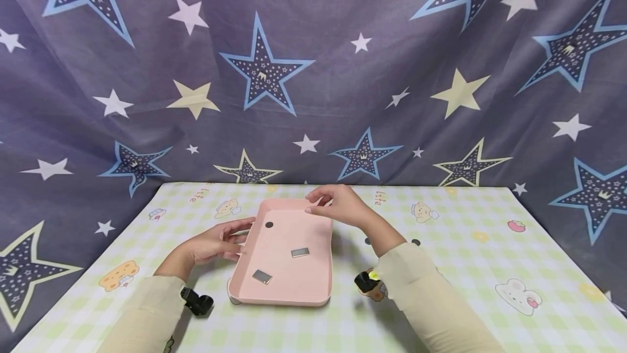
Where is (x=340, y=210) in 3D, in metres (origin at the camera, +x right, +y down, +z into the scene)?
(0.033, 0.064, 0.404)

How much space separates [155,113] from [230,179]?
0.264 metres

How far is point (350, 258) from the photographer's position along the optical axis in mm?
509

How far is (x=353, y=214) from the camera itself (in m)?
0.393

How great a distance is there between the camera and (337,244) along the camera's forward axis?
0.539 meters

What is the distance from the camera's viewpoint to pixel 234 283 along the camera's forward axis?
1.539 ft

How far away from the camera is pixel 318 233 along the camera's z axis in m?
0.560

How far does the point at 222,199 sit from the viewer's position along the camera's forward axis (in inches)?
26.52

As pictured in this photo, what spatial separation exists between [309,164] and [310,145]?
7.7 centimetres

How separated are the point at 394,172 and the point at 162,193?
673 millimetres

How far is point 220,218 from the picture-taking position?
614 mm

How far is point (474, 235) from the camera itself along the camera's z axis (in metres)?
0.551

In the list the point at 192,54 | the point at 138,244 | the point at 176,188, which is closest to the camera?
the point at 192,54

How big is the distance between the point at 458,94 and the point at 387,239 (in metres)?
0.400

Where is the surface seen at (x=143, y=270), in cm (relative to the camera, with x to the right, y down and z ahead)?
(-37.4, 21.9, 50.0)

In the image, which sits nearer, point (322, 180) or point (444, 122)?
point (444, 122)

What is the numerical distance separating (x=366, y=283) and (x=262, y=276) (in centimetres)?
22.0

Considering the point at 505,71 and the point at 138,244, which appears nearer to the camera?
the point at 505,71

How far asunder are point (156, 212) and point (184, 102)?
0.333 metres

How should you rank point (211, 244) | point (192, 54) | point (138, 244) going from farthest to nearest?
point (138, 244) → point (192, 54) → point (211, 244)

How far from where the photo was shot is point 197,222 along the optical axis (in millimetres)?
606

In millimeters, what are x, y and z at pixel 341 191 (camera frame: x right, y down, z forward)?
(36, 29, 417)
